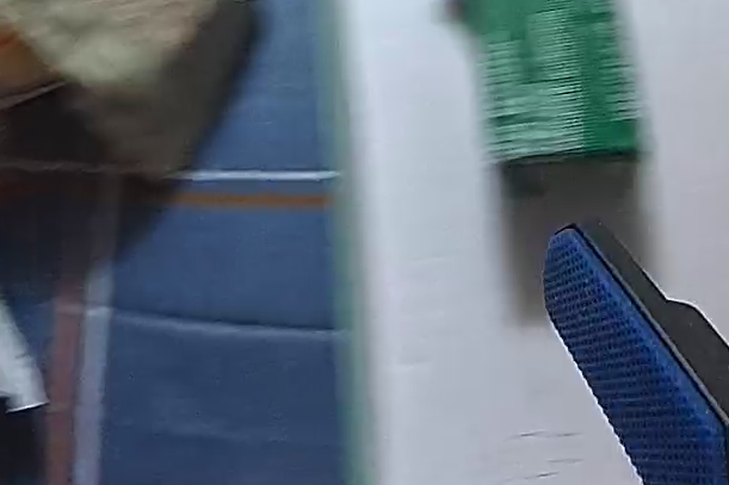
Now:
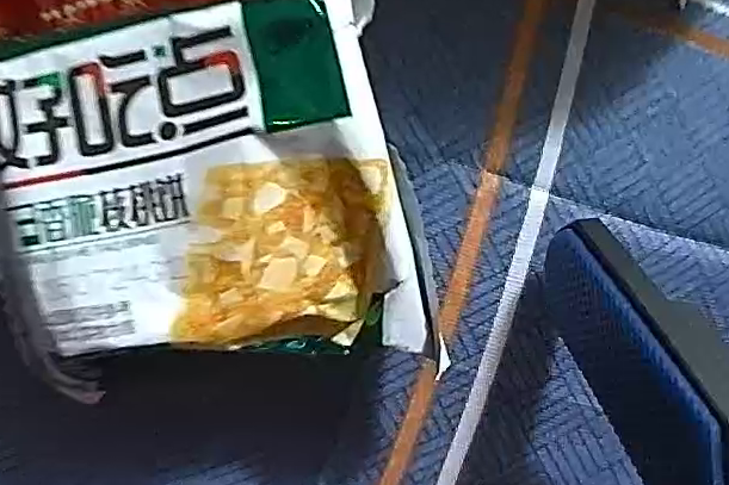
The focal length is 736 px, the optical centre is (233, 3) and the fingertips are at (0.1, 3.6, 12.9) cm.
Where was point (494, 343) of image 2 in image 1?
[95, 397]
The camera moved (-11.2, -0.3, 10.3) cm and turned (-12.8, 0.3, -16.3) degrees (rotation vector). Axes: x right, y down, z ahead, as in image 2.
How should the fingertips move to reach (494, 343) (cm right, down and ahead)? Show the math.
Match in image 1: (95, 397)
Lens distortion: too large to triangulate
Depth by eye ≈ 11.0 cm
Right of the camera ≈ 4.4 cm
Down from the camera ≈ 5.8 cm
From the fingertips = (right, down, depth) − fingertips = (4.4, 5.8, 11.0) − (0.1, 3.6, 12.9) = (4.3, 2.2, -1.9) cm
Between the fingers? maybe
